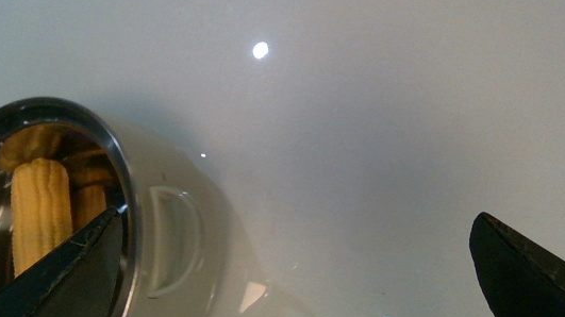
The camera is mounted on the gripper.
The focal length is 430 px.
> Is the corn at <39, 192> at a distance of less than 21 cm from the tips of the gripper fingers?
Nope.
